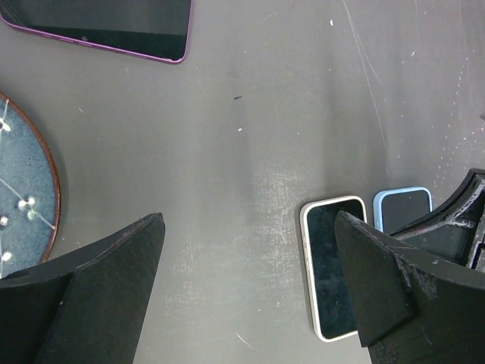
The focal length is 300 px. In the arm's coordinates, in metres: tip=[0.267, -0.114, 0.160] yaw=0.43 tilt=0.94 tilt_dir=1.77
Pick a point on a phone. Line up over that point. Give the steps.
Phone: pixel (148, 29)
Going straight down, the gripper lands at: (206, 207)
Gap right in the image ≈ -0.055 m
Gap up in the image ≈ 0.161 m
Image right, in the arm's axes = (cos(yaw), sin(yaw)) = (cos(0.43), sin(0.43)) = (0.909, 0.417)
Image up, in the arm's axes = (-sin(yaw), cos(yaw)) = (-0.417, 0.909)
Move = gap right × image right + gap up × image up = -0.055 × (0.909, 0.417) + 0.161 × (-0.417, 0.909) = (-0.117, 0.123) m
Goal = tip + move = (0.267, -0.114) + (-0.117, 0.123) = (0.150, 0.009) m
Length of the move = √((-0.117)² + 0.123²) = 0.170 m
Already lined up (within 0.02 m)? 0.170 ≥ 0.02, so no
